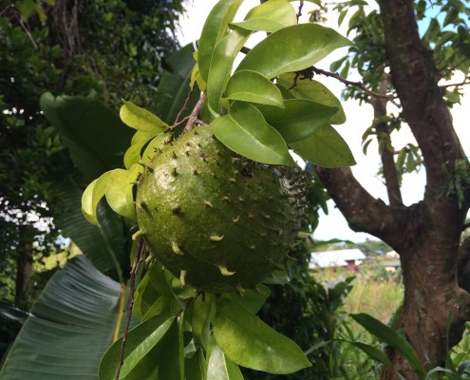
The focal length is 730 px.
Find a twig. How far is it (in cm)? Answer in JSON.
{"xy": [333, 75], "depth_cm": 84.7}
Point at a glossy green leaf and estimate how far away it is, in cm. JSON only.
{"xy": [292, 49], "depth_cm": 80.0}
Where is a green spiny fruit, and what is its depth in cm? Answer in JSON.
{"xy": [217, 212], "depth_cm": 79.4}
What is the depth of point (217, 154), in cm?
81.0
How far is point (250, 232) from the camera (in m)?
0.799
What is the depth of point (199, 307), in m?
0.863
